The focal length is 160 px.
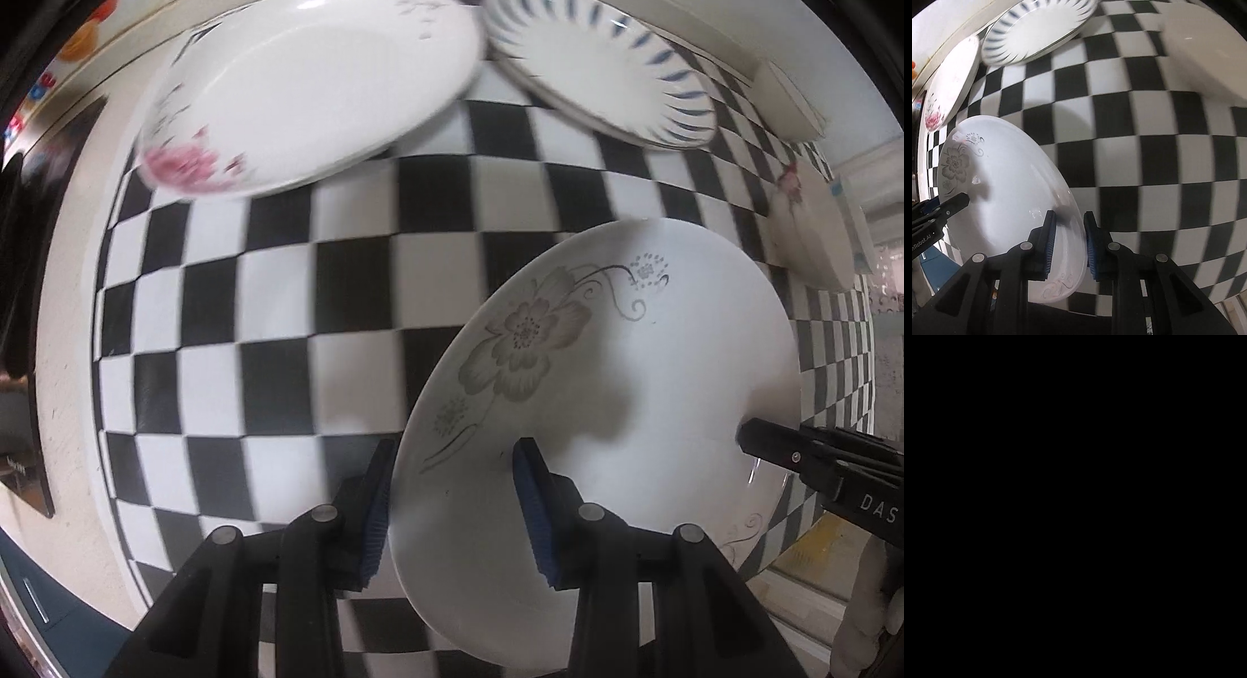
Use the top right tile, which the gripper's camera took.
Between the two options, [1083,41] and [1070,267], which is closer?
[1070,267]

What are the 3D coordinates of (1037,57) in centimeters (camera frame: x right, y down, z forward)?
(-4.6, -13.0, 15.0)

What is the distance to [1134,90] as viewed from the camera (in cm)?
12.3

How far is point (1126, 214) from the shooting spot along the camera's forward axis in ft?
0.414

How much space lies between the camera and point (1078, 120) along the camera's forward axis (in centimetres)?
13.7

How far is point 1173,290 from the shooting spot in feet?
0.138

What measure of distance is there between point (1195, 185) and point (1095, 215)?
3.68 inches

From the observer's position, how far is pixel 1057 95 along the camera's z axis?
0.143m

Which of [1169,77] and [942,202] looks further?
[942,202]

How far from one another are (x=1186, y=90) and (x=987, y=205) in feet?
0.758

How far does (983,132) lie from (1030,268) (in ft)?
0.365

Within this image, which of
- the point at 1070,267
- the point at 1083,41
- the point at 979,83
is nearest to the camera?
the point at 1070,267

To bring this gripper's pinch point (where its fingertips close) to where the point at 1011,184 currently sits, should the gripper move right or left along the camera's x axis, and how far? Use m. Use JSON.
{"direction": "left", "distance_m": 0.053}

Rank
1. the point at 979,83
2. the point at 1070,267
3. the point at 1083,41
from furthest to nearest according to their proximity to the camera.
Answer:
the point at 979,83
the point at 1083,41
the point at 1070,267

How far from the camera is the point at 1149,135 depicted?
0.396 ft

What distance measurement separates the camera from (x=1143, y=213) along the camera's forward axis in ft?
0.398

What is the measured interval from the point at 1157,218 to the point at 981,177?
173mm

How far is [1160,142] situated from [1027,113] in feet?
0.424

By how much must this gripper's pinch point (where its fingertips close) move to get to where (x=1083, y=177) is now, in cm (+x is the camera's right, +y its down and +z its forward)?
(1.1, -3.3, 0.9)

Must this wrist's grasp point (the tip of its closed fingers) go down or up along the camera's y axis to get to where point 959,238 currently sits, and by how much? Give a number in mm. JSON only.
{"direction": "down", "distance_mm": 49}

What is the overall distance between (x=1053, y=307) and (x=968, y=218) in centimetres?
16.2

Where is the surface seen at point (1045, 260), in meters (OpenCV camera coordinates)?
(-0.016, 0.045, 0.067)

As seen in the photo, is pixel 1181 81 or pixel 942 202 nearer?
pixel 1181 81

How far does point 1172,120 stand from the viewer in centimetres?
11.4

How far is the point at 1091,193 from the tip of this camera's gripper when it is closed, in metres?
0.027

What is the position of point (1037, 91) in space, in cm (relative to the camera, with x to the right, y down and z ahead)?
(-4.3, -8.0, 15.0)

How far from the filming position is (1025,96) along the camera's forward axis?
15.4cm
